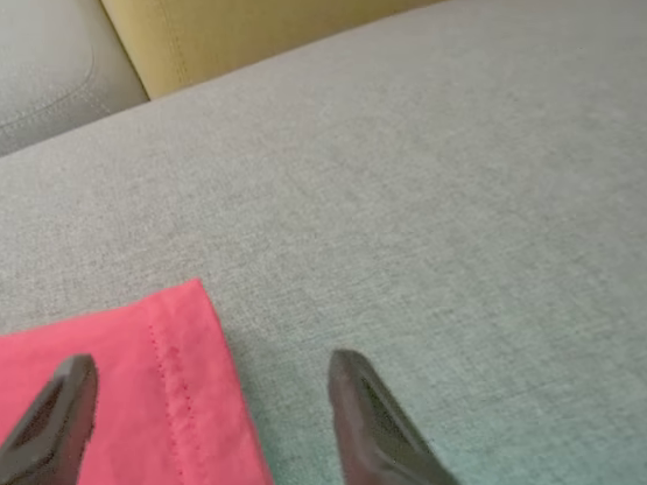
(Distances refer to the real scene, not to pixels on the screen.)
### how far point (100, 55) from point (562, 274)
0.495m

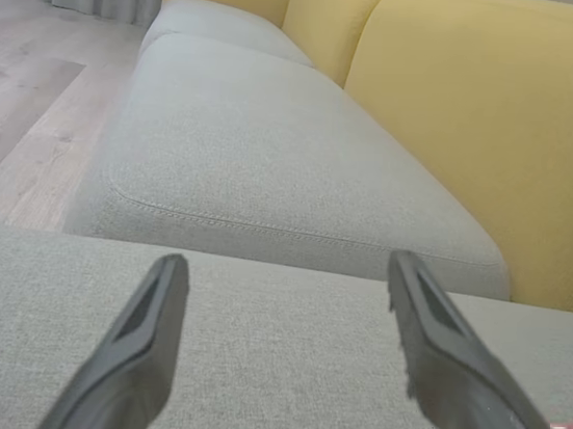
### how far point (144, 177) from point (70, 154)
0.912m

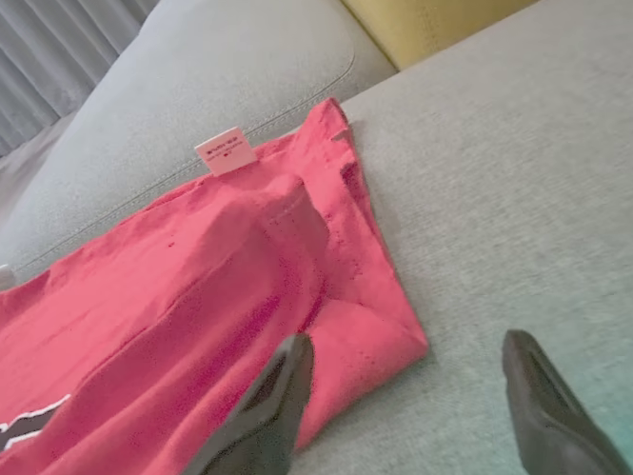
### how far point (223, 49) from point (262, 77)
0.162m

